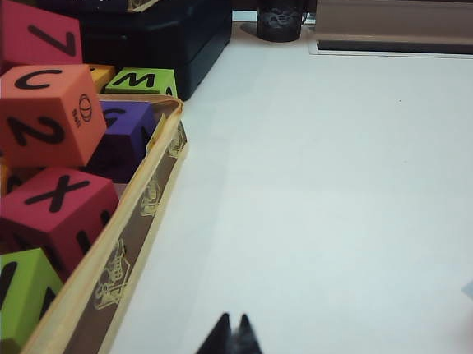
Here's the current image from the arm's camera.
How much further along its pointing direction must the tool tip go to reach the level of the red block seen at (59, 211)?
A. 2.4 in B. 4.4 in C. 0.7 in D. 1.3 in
B

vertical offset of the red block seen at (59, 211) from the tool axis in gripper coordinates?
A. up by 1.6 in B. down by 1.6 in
B

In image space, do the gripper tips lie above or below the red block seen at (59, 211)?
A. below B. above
A

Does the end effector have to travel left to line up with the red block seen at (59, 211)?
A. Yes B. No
A

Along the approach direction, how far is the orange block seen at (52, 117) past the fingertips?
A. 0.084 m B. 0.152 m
B

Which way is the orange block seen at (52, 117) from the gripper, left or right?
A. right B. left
B

